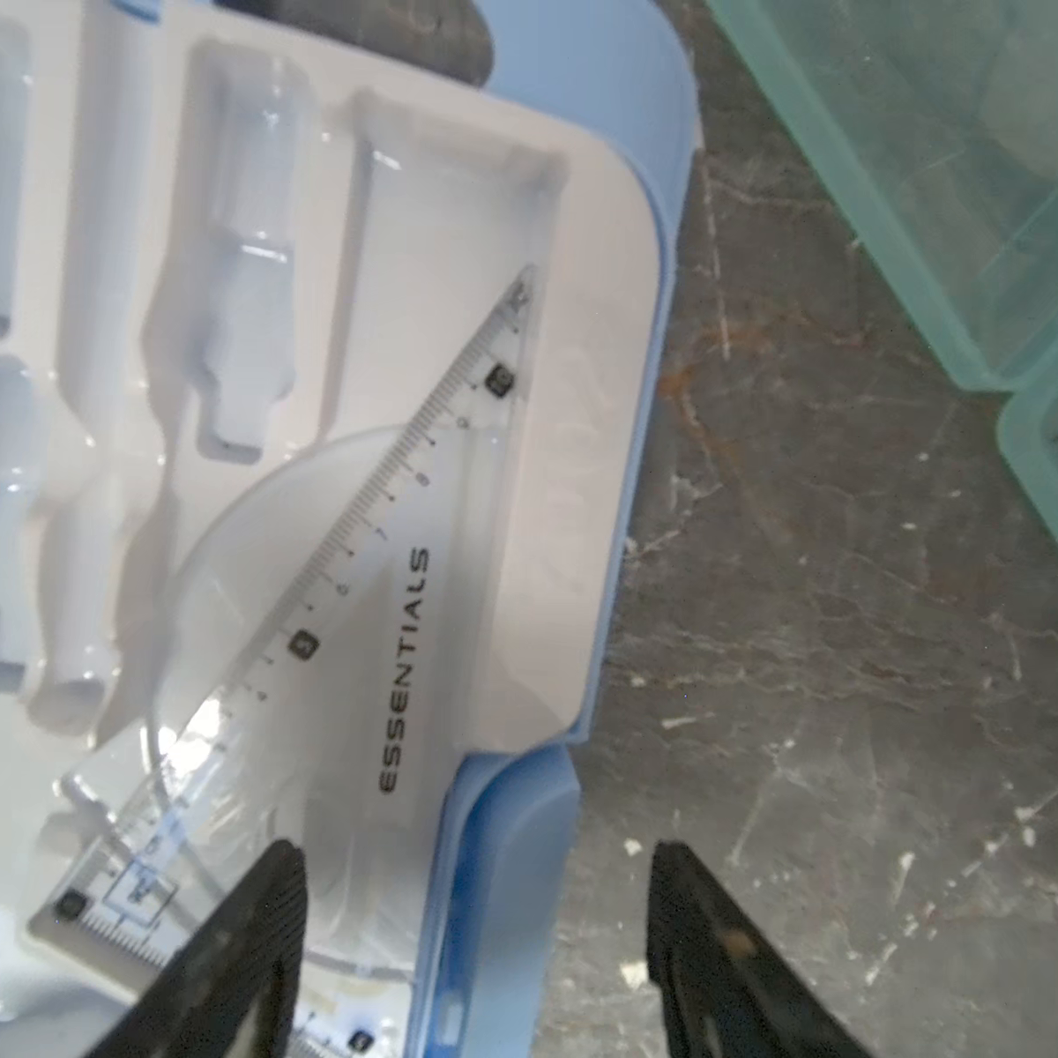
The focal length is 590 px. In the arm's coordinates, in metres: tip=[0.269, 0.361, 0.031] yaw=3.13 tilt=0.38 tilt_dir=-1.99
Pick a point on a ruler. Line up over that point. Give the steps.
Ruler: at (122, 916)
Spot straight below the gripper: (492, 868)
Error right in the picture ≈ -0.057 m
Error up in the picture ≈ -0.006 m
Picture right, in the arm's axes = (cos(yaw), sin(yaw)) = (cos(3.13), sin(3.13)) = (-1.000, 0.012)
Picture up, in the arm's axes = (-sin(yaw), cos(yaw)) = (-0.012, -1.000)
Move = error right × picture right + error up × picture up = -0.057 × (-1.000, 0.012) + (-0.006) × (-0.012, -1.000) = (0.057, 0.005) m
Target = tip + move = (0.269, 0.361) + (0.057, 0.005) = (0.326, 0.366) m
Length of the move = √(0.057² + 0.005²) = 0.057 m
Lined up before moving (within 0.02 m)? 0.057 ≥ 0.02, so no
